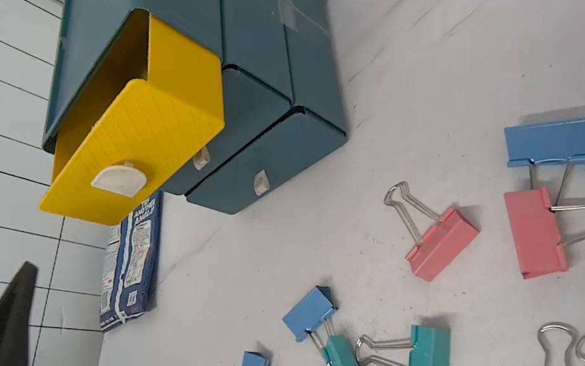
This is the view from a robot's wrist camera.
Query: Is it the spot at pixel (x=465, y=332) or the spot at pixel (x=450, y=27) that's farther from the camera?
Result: spot at pixel (x=450, y=27)
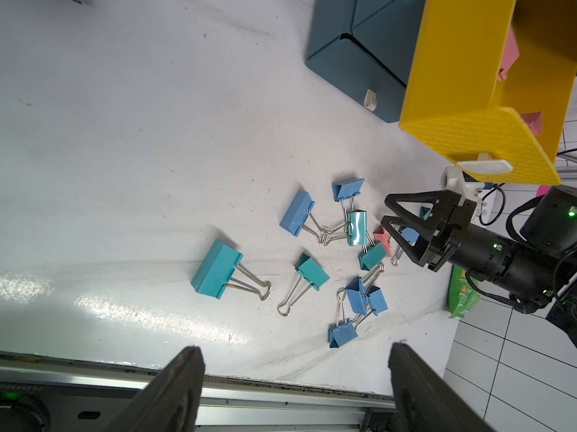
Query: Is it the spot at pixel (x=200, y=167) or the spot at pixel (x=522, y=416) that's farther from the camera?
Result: spot at pixel (x=522, y=416)
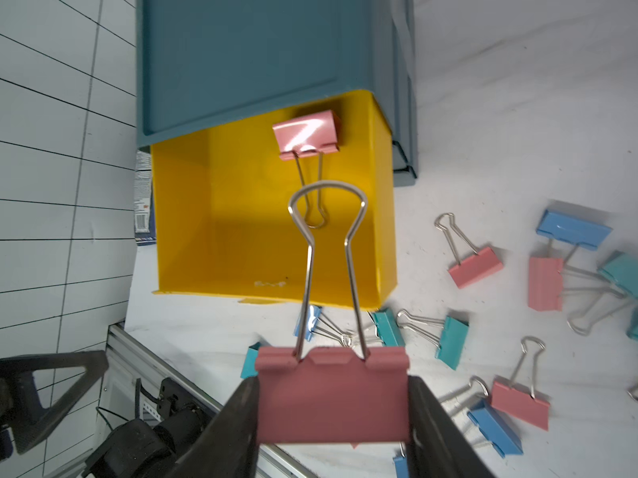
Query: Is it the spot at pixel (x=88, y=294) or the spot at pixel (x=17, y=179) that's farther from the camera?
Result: spot at pixel (x=88, y=294)
